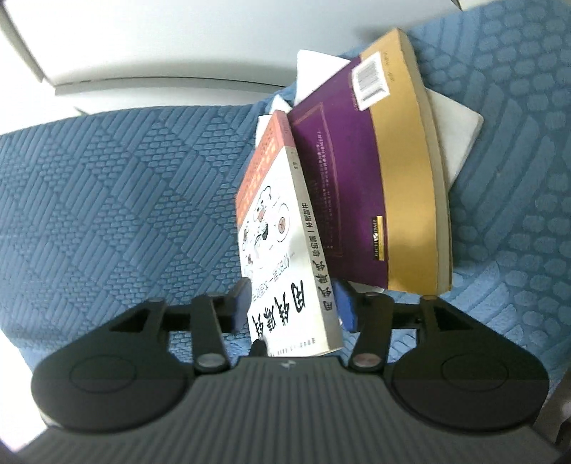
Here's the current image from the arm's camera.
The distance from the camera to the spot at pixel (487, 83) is 0.091 meters.
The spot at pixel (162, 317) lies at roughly 0.075 meters from the camera.
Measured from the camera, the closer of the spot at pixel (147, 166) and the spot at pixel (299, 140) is the spot at pixel (299, 140).
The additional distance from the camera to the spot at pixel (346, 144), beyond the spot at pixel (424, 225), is 0.043 meters.
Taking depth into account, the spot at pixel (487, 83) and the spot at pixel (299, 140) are 0.146 meters apart.
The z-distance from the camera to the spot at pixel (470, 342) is 0.054 meters.
